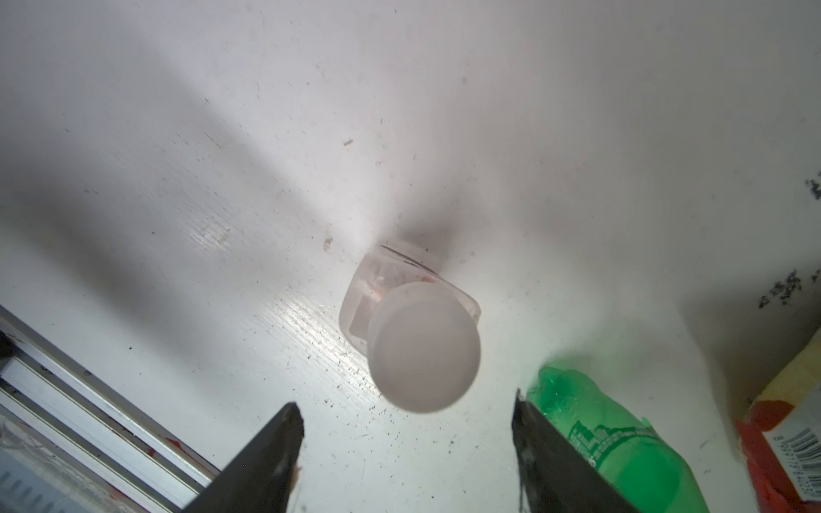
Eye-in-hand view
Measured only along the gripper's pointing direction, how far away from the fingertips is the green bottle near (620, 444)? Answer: Approximately 2.0 in.
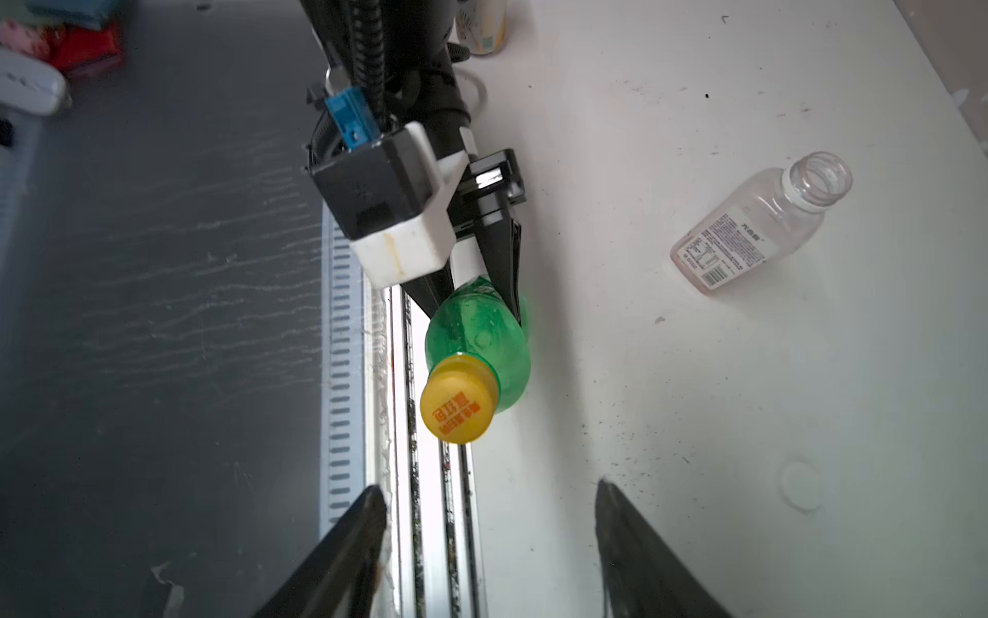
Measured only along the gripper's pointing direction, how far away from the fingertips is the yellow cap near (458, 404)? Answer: Approximately 1.5 in.
